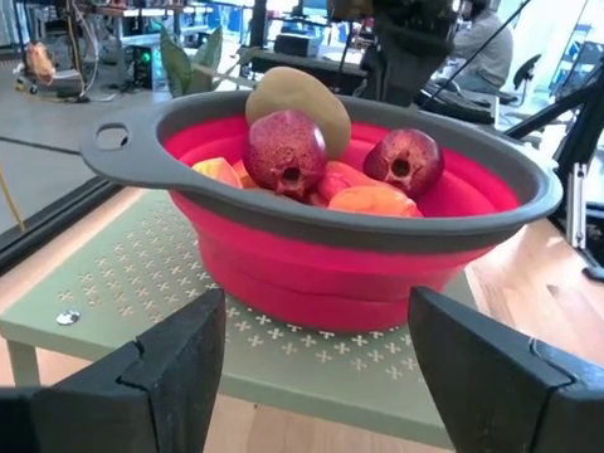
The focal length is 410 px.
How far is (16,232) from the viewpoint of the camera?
46.6 centimetres

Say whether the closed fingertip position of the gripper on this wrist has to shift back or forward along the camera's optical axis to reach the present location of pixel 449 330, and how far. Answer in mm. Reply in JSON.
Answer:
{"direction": "back", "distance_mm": 24}

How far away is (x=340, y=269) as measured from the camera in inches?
5.92

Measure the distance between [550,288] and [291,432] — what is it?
427 mm

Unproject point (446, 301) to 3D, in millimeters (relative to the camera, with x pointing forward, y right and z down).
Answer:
(97, 33, 17)

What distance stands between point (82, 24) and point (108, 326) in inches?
217.79

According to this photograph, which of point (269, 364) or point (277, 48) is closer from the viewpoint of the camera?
point (269, 364)

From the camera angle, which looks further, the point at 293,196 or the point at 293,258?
the point at 293,196

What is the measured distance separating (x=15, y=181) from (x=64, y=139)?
2.901ft

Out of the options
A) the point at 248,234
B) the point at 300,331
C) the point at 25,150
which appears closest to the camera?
the point at 248,234

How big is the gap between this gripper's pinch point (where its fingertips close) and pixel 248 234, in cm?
4.6

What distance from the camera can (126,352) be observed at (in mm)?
68

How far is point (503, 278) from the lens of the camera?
1.857 ft

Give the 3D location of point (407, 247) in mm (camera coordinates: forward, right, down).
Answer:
(136, 34, 7)

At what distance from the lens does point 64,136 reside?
11.000 ft

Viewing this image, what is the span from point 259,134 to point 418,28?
20.4 cm

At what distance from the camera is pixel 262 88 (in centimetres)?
24.7

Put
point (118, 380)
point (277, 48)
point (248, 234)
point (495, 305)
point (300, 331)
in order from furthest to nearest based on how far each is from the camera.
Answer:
point (277, 48), point (495, 305), point (300, 331), point (248, 234), point (118, 380)

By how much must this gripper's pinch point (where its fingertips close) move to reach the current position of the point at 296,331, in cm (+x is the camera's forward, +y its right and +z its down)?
(8.9, -0.6, 3.1)

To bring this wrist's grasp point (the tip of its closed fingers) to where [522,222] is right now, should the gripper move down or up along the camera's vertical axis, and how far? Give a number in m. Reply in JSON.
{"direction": "up", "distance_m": 0.022}

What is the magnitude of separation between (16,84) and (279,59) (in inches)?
189.66

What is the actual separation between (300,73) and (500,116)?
1145 millimetres

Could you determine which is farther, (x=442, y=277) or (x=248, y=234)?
(x=442, y=277)

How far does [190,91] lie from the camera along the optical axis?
69.7 centimetres

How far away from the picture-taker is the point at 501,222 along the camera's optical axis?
5.50 inches

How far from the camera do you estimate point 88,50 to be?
4.721m

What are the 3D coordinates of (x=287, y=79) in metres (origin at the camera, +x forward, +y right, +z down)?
(0.245, -0.009, -0.088)
